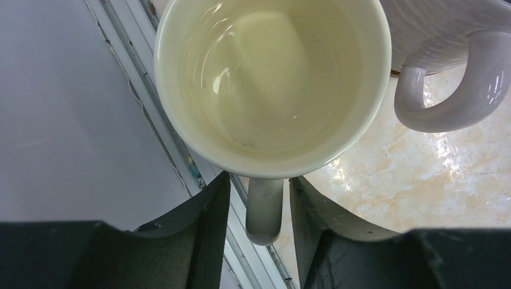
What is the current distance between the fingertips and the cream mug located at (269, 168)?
0.049 metres
